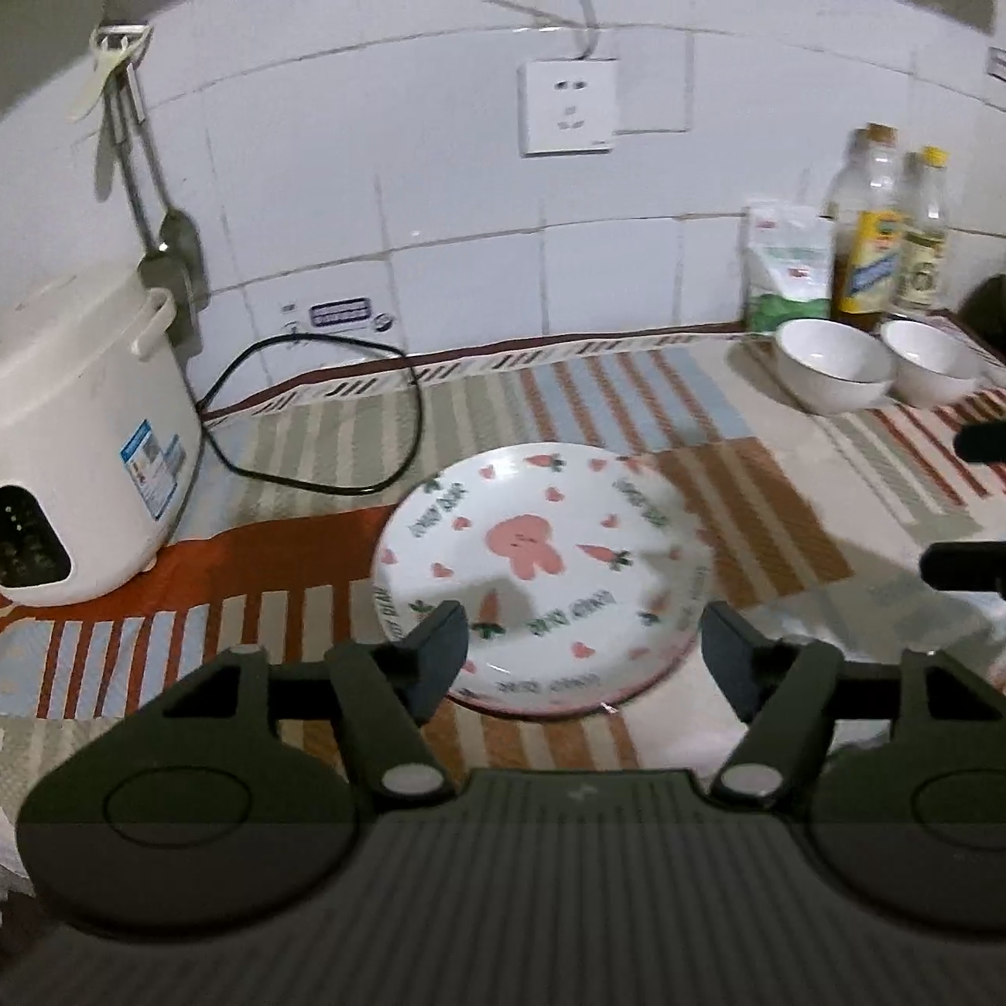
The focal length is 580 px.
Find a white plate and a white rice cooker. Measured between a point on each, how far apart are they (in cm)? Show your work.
White plate: pixel (573, 556), depth ≈ 36.5 cm
White rice cooker: pixel (114, 417), depth ≈ 30.7 cm
Difference in the image plane ≈ 33.5 cm
Depth difference = 36.5 - 30.7 = 5.8 cm
Total distance = sqrt(difference in the image plane^2 + depth difference^2) = sqrt(33.5^2 + 5.8^2) = 34.0 cm
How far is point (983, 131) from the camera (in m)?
0.542
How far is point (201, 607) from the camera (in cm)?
35.0
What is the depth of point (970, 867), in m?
0.038
